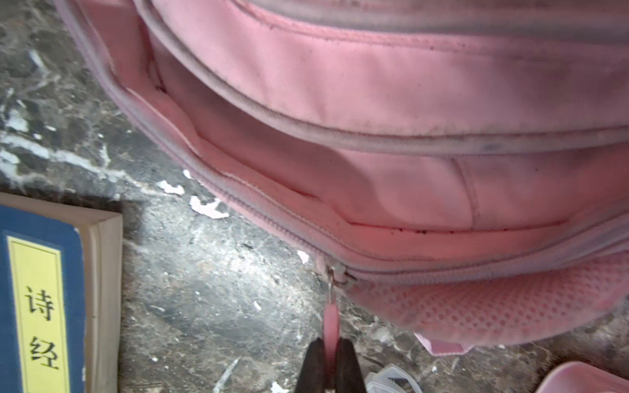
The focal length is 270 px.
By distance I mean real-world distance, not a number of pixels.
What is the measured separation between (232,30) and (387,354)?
182mm

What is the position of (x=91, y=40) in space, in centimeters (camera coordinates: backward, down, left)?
(-11.6, -6.0, 9.1)

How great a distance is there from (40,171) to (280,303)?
143 millimetres

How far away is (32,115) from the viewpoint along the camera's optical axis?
5.55 inches

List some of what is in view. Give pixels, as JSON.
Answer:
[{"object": "slider", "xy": [336, 274]}]

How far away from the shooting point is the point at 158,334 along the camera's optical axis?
16.7cm

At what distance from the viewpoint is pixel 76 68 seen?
0.136 m

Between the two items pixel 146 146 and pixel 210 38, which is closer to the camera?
pixel 210 38

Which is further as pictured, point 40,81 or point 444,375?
point 444,375

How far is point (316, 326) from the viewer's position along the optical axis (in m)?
0.164

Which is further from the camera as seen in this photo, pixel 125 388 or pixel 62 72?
pixel 125 388

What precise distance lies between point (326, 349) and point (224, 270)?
0.294 feet

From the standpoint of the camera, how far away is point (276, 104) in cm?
11.2

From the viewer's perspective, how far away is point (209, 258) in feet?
0.510

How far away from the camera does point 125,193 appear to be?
149 mm

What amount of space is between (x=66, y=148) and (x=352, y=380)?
170mm

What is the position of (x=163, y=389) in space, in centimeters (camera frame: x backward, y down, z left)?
(-17.5, 11.6, 9.6)

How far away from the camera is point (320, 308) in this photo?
0.528 feet
